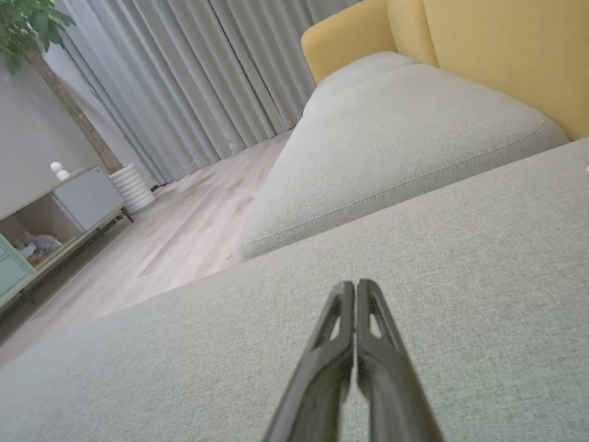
From where this photo was taken, how far away is point (195, 350)?
0.302 m
With point (578, 165) as zero, what's the depth of point (184, 32)?
3.201 m
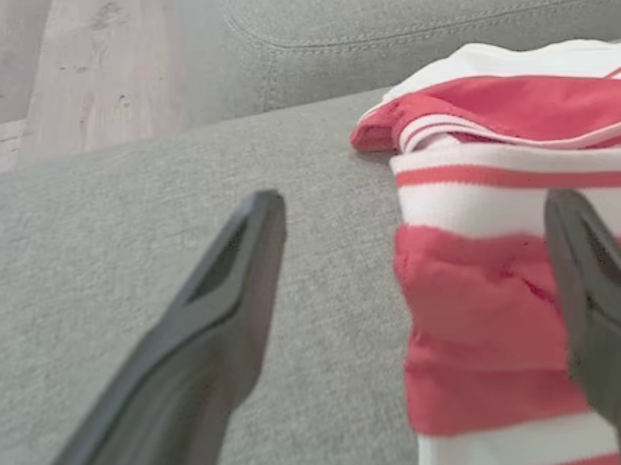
From where this photo was taken, how far away is point (339, 457)?
0.155 m
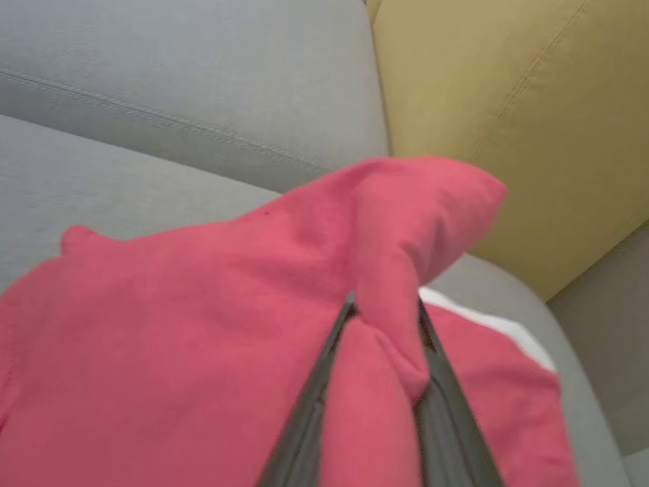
From where this photo was taken, how far away is point (6, 228)?
0.234 m
